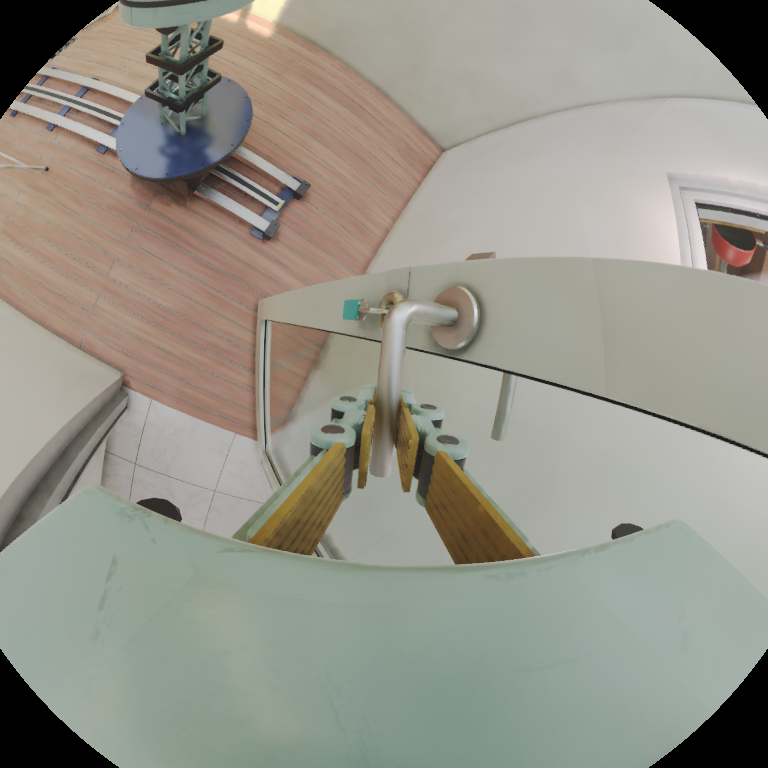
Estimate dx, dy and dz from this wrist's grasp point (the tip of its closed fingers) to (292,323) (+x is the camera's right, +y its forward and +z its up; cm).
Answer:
(-19.7, 37.3, 15.3)

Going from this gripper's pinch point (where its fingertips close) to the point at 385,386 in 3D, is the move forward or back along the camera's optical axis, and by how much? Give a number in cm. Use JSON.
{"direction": "back", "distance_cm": 2.3}

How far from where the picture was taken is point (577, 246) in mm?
483

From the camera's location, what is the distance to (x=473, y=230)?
782 mm

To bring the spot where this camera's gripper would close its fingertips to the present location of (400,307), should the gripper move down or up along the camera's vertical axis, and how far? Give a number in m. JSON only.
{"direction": "up", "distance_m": 0.070}

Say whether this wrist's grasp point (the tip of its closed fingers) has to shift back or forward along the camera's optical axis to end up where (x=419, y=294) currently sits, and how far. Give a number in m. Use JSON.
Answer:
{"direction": "forward", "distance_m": 0.037}

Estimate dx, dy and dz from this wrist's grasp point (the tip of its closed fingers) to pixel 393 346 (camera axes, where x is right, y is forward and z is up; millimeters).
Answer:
(5, -28, 46)

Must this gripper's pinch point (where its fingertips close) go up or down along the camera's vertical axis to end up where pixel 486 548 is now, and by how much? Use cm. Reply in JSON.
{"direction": "down", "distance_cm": 2.6}

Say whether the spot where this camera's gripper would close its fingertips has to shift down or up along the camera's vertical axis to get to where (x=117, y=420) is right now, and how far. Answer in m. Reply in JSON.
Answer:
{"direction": "down", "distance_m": 0.106}

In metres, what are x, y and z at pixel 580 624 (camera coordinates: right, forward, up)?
(0.021, 0.017, -0.026)

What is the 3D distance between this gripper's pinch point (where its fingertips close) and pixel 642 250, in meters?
0.63

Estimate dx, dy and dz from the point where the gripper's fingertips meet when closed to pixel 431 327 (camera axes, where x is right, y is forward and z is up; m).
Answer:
(0.037, 0.019, 0.068)

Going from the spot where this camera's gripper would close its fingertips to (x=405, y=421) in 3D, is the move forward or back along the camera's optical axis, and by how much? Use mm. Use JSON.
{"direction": "back", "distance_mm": 46}

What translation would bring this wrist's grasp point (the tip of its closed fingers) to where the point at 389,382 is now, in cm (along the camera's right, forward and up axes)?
(0.2, -2.4, 2.4)

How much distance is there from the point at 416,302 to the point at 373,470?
0.385 ft

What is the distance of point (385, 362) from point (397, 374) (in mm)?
11

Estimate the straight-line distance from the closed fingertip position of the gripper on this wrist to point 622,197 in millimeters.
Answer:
790

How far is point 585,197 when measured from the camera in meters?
0.49

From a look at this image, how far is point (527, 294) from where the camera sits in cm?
15.2
